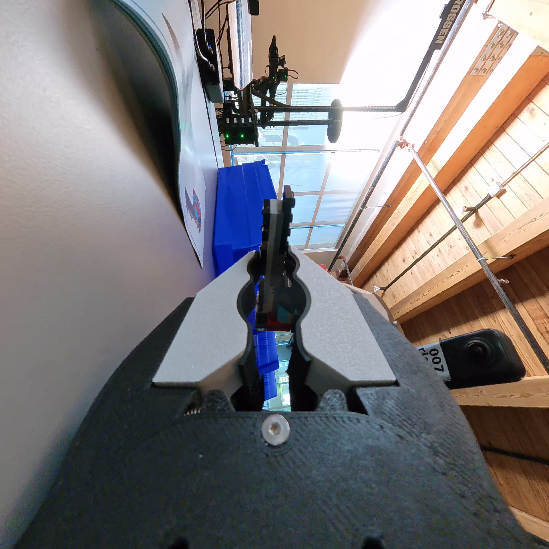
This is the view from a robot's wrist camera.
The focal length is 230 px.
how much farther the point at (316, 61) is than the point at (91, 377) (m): 2.1
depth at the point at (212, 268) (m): 0.3
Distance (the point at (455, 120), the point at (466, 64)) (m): 0.6
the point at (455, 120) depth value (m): 2.7
